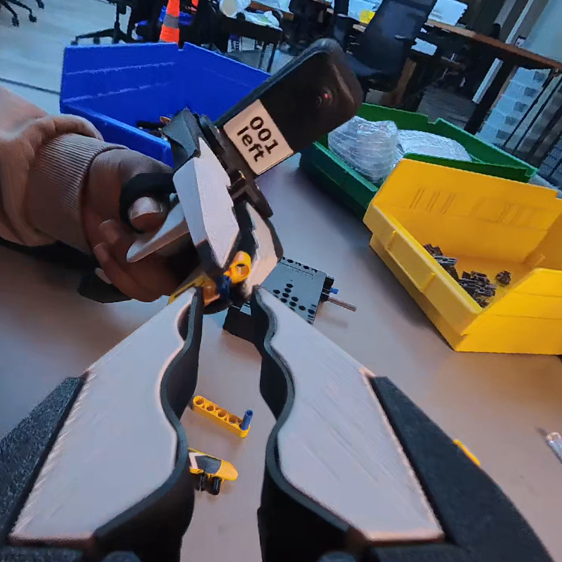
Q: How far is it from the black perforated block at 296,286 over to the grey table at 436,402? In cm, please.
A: Just about 14.6 centimetres.
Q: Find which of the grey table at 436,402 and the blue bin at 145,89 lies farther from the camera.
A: The blue bin sits farther back.
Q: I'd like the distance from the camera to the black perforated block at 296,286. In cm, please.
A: Close to 36.6 centimetres.
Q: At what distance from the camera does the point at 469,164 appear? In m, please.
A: It's about 0.603 metres away.
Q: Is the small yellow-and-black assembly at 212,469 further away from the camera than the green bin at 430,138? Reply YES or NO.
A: NO.
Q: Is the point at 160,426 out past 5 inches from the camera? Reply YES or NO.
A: NO.
